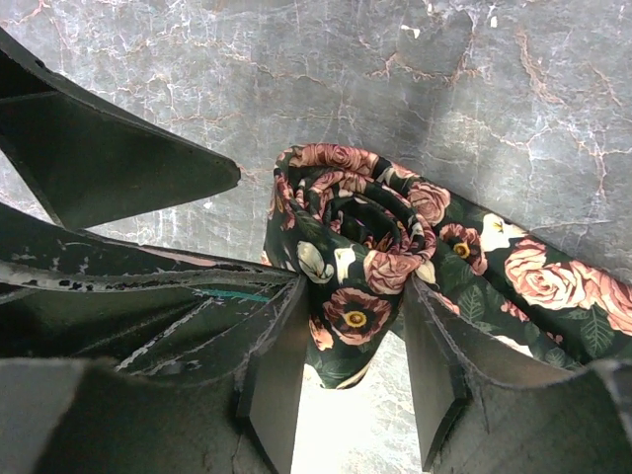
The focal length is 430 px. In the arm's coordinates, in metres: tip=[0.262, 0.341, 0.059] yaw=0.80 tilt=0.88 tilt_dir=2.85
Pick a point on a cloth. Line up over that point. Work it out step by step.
Cloth: at (369, 226)
Going straight down, the gripper lands at: (355, 286)
Offset right in the image ≈ -0.007 m (measured in the arm's xy plane; from this camera angle, the point appears right of the landing spot)
Offset up in the image ≈ 0.018 m
Image right, in the arm's axes = (cos(yaw), sin(yaw)) = (cos(0.80), sin(0.80)) = (0.697, 0.717)
Image up, in the arm's axes = (-sin(yaw), cos(yaw)) = (-0.717, 0.697)
Move = offset right × image right + offset up × image up = -0.007 × (0.697, 0.717) + 0.018 × (-0.717, 0.697) = (-0.018, 0.008) m
New position = tip + move = (0.262, 0.341) + (-0.018, 0.008) = (0.244, 0.349) m
Distance to move = √((-0.018)² + 0.008²) = 0.01970 m
Lined up to begin with (within 0.02 m)? 0.01970 < 0.02, so yes
